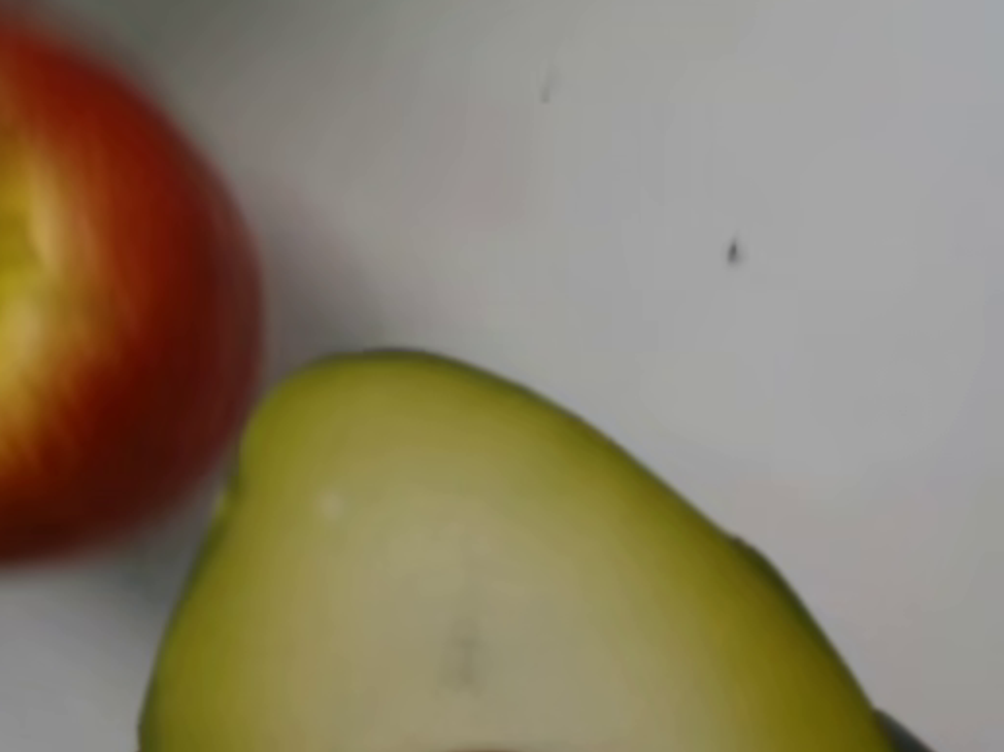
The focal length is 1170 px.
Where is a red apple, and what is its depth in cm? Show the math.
Location: (63, 278)
Opposite edges: (63, 39), (63, 550)
Size in the image = 550 - 39 = 511 px
Actual size ~ 7.5 cm
Distance from the camera = focal length * actual size / size in the image = 1170 * 7.5 / 511 = 17.2 cm
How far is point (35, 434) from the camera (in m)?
0.164
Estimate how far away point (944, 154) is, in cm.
24.1
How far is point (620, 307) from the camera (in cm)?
23.9
